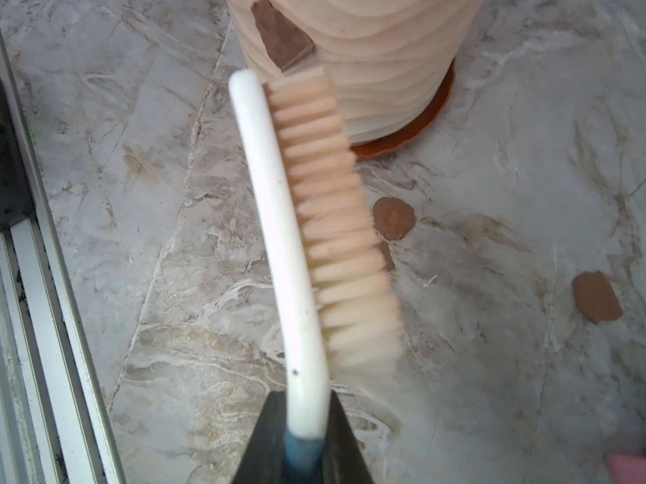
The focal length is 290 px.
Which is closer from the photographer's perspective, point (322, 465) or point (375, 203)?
point (322, 465)

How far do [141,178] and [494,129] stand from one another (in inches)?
14.78

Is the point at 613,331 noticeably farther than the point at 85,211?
No

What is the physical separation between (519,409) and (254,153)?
0.938ft

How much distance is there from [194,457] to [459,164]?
1.146 ft

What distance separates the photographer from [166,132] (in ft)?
1.018

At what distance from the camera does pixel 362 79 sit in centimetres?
19.9

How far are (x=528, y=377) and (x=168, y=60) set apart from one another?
48.1 cm

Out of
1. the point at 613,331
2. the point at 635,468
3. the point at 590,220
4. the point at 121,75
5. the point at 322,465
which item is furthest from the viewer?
the point at 121,75

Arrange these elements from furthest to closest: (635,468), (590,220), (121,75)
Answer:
(121,75), (590,220), (635,468)

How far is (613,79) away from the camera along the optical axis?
0.324 metres

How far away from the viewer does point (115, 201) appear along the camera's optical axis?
0.950 feet

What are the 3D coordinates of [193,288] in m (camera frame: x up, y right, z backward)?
(-0.042, -0.126, -0.266)

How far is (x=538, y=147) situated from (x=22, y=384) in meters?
0.538

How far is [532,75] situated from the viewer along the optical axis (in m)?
0.326

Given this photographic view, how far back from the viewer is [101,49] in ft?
1.121

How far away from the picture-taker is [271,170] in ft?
0.235

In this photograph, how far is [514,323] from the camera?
0.260m

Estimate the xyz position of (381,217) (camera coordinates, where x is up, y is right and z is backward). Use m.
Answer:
(0.022, 0.055, -0.281)

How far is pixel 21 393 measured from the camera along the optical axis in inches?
9.40

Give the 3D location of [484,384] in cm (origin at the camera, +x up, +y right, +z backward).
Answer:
(-11.1, 13.3, -24.7)

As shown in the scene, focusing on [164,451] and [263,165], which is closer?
[263,165]

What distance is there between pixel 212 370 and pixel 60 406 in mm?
140
